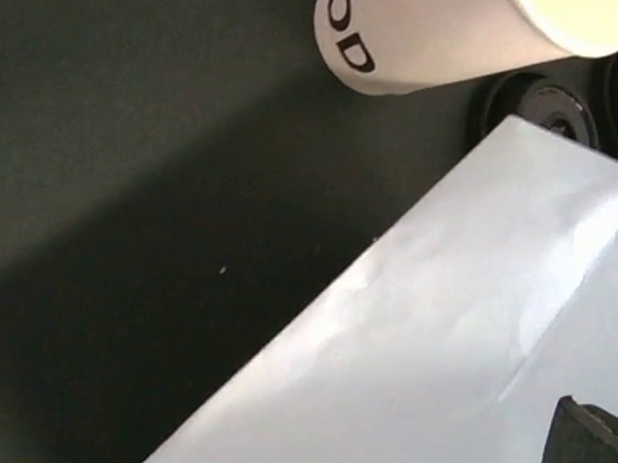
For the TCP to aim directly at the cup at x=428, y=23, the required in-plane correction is 0.06 m right and 0.04 m up.
